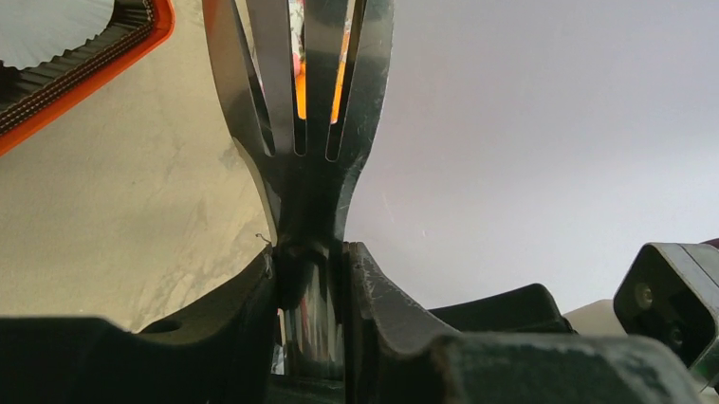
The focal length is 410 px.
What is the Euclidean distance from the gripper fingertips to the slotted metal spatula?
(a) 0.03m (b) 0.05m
(b)
